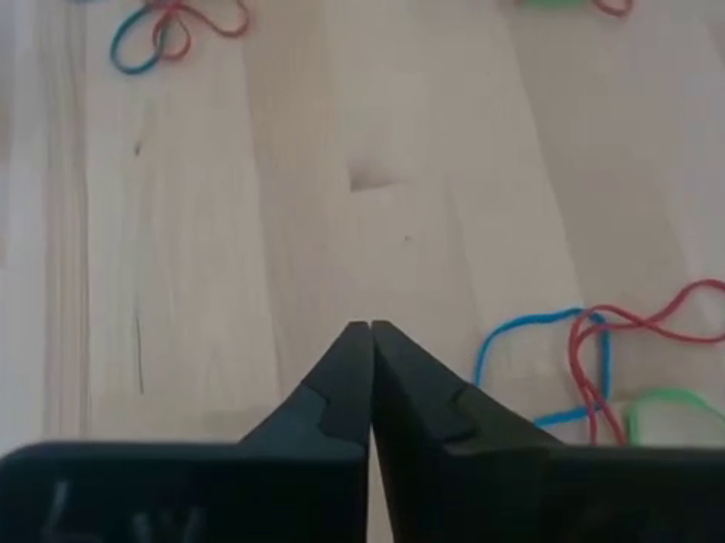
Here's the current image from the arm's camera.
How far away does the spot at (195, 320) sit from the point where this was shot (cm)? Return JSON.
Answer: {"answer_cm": 23.0}
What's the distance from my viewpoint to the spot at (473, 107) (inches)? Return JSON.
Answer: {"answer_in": 10.0}
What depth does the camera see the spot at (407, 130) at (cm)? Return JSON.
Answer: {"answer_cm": 25.1}
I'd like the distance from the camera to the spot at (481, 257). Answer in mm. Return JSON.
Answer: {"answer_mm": 234}
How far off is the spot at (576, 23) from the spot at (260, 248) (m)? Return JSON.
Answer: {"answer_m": 0.200}
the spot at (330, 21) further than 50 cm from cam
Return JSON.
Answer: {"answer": false}
